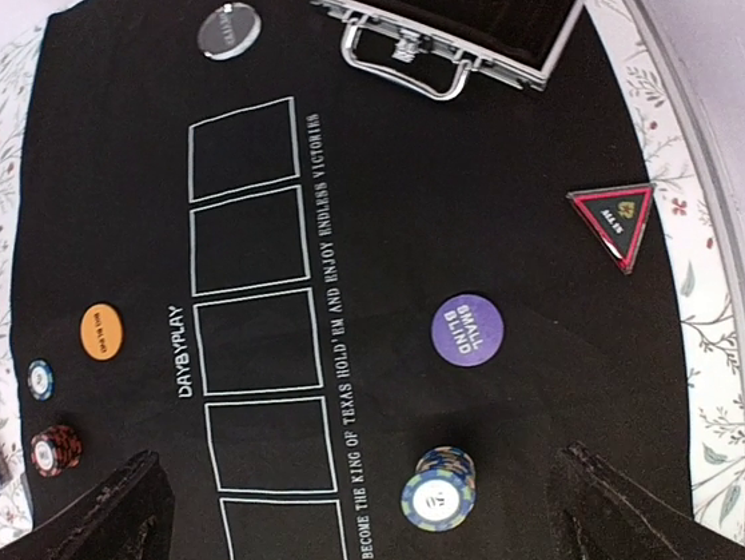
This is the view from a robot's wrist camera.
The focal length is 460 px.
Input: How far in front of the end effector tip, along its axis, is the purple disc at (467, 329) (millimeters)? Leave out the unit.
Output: 173
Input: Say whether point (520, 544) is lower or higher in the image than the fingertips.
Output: lower
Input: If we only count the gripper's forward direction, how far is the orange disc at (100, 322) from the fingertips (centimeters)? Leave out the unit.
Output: 22.9
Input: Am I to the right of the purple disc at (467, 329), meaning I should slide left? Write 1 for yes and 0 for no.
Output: 0
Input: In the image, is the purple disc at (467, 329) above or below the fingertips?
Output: above
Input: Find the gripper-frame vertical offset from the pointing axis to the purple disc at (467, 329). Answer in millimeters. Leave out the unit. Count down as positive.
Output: 83
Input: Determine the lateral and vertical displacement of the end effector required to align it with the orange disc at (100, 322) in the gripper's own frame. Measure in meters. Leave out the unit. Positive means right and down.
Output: -0.221, 0.123
